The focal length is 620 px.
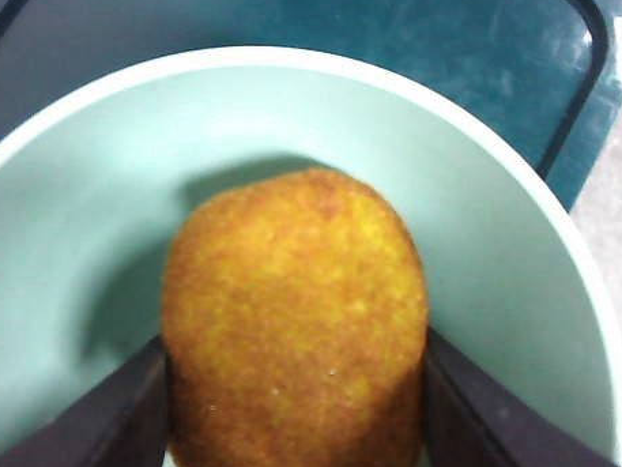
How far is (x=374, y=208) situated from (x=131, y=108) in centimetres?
4.9

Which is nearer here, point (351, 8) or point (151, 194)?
point (151, 194)

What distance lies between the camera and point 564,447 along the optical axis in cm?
8.2

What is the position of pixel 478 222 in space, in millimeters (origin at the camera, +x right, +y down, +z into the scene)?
(32, -2, 120)

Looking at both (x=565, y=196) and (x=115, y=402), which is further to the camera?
(x=565, y=196)

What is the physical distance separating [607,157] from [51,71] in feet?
0.503

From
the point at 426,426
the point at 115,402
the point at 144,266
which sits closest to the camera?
the point at 115,402

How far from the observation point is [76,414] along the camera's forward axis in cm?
9.1

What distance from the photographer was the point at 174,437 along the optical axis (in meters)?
0.112

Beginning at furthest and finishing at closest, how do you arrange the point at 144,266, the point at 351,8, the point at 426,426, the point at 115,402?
the point at 351,8, the point at 144,266, the point at 426,426, the point at 115,402

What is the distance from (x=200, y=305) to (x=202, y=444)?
2.4 cm

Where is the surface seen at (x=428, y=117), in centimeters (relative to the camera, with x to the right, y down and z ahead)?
(2.1, -2.1, 10.9)

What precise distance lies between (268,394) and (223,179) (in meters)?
0.049

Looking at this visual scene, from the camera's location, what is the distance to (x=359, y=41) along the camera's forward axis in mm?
168

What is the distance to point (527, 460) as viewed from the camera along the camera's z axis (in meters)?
0.079

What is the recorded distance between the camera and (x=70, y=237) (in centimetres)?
12.5

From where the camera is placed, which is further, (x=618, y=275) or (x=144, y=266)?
(x=618, y=275)

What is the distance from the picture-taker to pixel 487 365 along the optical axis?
128 millimetres

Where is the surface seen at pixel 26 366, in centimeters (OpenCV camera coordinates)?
(-5.6, 2.6, 12.3)

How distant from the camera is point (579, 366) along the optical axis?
11.0 centimetres

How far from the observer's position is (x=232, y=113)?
11.8 centimetres

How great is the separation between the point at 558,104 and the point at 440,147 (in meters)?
0.074

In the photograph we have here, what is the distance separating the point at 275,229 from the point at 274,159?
0.077 feet
